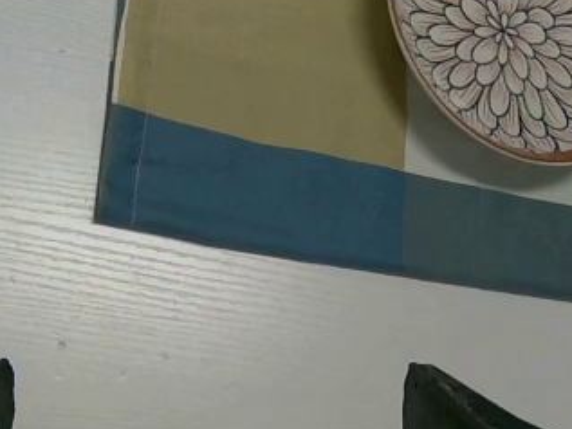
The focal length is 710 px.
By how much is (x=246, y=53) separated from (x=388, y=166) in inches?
4.32

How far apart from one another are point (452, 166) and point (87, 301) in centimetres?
24.2

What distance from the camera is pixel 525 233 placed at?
46.9 centimetres

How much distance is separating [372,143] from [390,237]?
59mm

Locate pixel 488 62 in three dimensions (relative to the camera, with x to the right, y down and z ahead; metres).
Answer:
(0.131, -0.098, 0.488)

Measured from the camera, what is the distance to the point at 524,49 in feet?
1.645

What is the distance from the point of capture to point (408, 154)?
1.485 feet

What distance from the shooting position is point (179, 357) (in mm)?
373

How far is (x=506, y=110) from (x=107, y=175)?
10.38 inches

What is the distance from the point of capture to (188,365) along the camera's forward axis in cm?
37.4

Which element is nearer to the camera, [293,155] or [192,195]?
[192,195]

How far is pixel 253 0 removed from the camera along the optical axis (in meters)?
0.443

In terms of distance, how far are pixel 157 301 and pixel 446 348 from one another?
17.9 cm

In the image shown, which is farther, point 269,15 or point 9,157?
point 269,15

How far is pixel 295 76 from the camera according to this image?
17.28 inches

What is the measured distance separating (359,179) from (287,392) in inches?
5.32

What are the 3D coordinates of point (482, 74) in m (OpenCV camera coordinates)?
(0.127, -0.089, 0.484)

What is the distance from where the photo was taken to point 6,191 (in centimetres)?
36.3

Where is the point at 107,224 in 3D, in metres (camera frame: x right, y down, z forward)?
(-0.096, 0.005, 0.378)

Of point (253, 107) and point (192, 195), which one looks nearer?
point (192, 195)

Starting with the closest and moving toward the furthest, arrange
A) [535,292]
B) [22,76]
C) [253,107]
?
[22,76] → [253,107] → [535,292]

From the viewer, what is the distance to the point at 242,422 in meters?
0.376

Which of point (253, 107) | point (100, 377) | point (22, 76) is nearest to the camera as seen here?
point (100, 377)
